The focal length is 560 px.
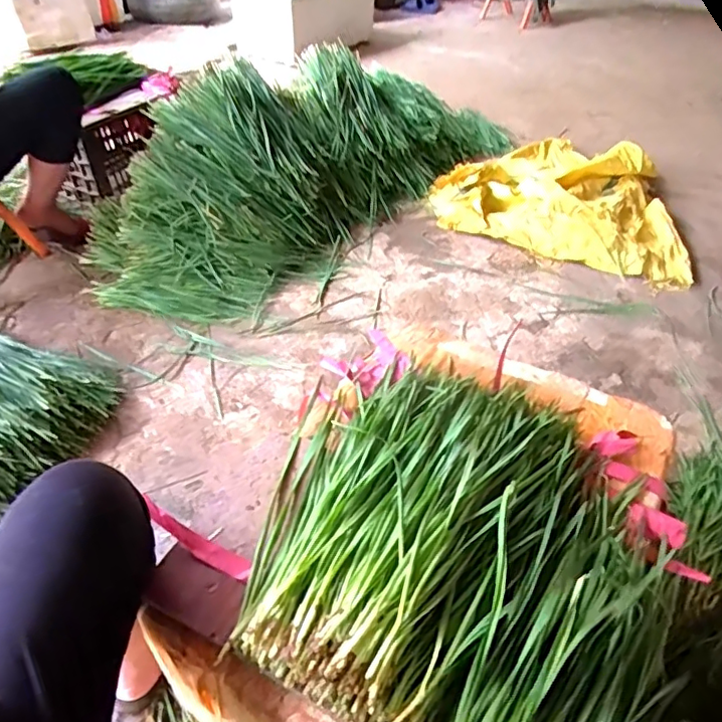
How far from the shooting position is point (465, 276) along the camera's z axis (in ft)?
4.99

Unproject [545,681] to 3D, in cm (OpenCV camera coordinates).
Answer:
(14.2, 24.6, 43.0)

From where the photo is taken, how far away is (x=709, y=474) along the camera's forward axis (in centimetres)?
102.3

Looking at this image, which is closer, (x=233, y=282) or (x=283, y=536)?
(x=283, y=536)

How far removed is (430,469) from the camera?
1.935ft

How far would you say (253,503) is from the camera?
642mm

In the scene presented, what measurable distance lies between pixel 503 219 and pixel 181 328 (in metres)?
0.97

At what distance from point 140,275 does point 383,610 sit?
120.1 centimetres

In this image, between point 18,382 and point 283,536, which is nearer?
point 283,536

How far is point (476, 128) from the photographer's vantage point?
215.5 centimetres

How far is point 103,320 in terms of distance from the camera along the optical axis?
1.35 metres

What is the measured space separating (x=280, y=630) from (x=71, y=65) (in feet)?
4.82

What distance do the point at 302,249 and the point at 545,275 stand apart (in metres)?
0.67

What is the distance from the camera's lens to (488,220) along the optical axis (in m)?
1.67

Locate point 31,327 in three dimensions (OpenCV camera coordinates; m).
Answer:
(-0.767, -0.078, 1.306)

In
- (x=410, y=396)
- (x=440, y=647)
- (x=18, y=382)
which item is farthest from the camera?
(x=18, y=382)

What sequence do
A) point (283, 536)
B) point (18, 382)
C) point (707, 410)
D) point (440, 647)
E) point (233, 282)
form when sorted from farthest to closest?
point (233, 282) > point (707, 410) > point (18, 382) > point (283, 536) > point (440, 647)

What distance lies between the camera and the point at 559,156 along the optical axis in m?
1.97

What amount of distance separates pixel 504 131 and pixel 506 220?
0.68m

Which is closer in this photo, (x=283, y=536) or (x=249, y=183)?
(x=283, y=536)

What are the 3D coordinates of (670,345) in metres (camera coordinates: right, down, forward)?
(0.733, -0.037, 1.330)

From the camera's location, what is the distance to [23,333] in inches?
50.97

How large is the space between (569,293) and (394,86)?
965mm
